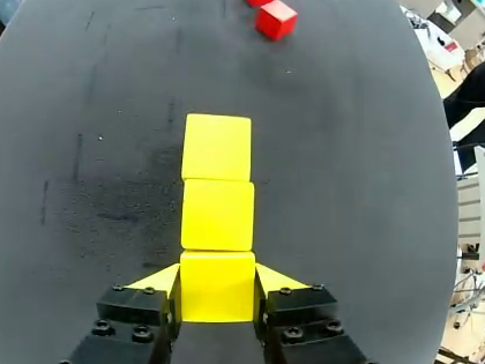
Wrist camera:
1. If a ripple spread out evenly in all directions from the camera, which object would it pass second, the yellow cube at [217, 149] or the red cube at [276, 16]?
the red cube
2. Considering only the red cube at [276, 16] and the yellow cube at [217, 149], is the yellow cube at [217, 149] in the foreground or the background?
the foreground
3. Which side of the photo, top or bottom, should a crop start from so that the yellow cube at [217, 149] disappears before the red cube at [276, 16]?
bottom
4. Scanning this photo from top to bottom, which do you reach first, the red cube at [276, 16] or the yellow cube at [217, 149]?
the red cube
